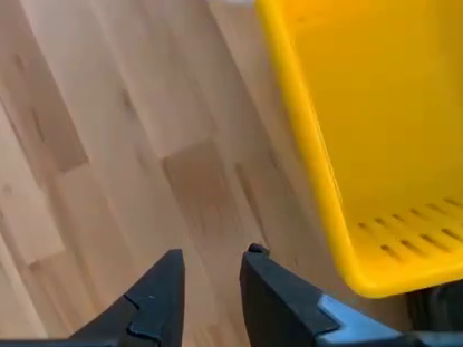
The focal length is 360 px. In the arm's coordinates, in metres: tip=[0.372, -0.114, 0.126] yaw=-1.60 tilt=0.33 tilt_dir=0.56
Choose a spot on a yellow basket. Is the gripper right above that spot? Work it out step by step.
Yellow basket: at (407, 134)
Where the gripper would land: (233, 214)
Offset right in the image ≈ 0.104 m
Offset up in the image ≈ 0.051 m
Image right, in the arm's axes = (cos(yaw), sin(yaw)) = (cos(-1.60), sin(-1.60)) = (-0.029, -1.000)
Image up, in the arm's axes = (-sin(yaw), cos(yaw)) = (1.000, -0.029)
Move = offset right × image right + offset up × image up = 0.104 × (-0.029, -1.000) + 0.051 × (1.000, -0.029) = (0.048, -0.105) m
Target = tip + move = (0.372, -0.114) + (0.048, -0.105) = (0.420, -0.219) m
Length of the move = √(0.048² + (-0.105)²) = 0.115 m
Lined up (within 0.02 m)? 0.115 ≥ 0.02, so no
